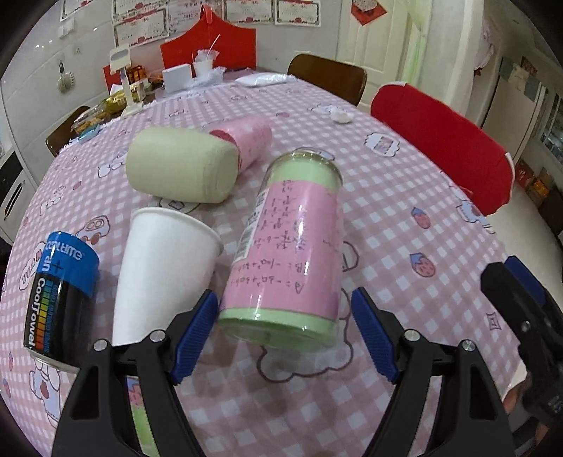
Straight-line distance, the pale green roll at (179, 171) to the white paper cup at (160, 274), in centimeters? 10.1 centimeters
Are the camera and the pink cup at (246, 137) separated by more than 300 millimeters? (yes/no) no
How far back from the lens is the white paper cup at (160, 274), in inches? I'd say 4.1 inches.
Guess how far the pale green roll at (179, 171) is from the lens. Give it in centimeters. Roughly 16.6 centimeters from the viewpoint.
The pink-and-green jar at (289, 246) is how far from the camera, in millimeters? Roughly 107 millimeters from the viewpoint.
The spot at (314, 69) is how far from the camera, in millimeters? It's 656 millimeters away.
